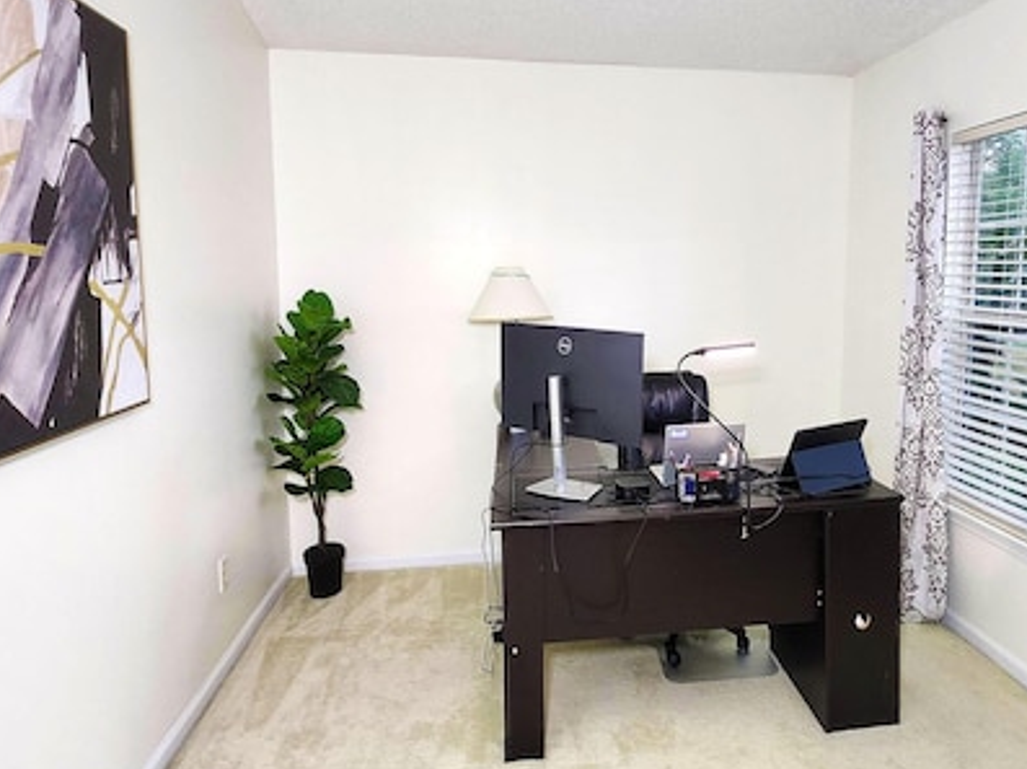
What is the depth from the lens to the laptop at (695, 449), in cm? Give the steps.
Edge pixels: (655, 467), (746, 458)
Real size across the line of sight ≈ 30.5 cm
Size in pixels = √((746 − 655)² + (467 − 458)²) = 91 px
Focal length ≈ 670 px
Distance = focal length × real size / size in pixels = 670 × 30.5 / 91 = 224.6 cm
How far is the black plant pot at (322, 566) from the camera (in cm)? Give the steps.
Edge pixels: (325, 541), (325, 599)
Real size across the line of sight ≈ 28.1 cm
Size in pixels = 599 − 541 = 58 px
Distance = focal length × real size / size in pixels = 670 × 28.1 / 58 = 324.6 cm
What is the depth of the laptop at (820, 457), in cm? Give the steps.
Edge pixels: (780, 475), (871, 475)
Real size across the line of sight ≈ 30.4 cm
Size in pixels = 871 − 780 = 91 px
Distance = focal length × real size / size in pixels = 670 × 30.4 / 91 = 223.8 cm
